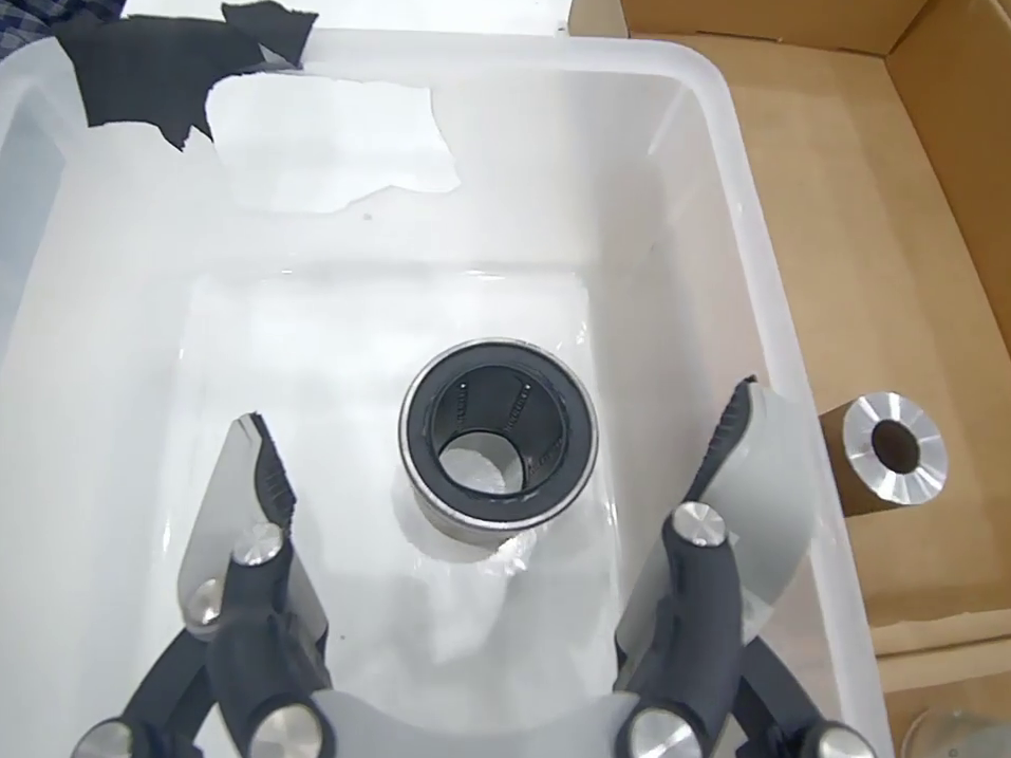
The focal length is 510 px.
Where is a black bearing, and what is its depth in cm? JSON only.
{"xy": [475, 411], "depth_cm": 15.2}
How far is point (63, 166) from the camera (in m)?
0.137
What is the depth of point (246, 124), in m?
0.145
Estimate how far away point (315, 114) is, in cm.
14.4
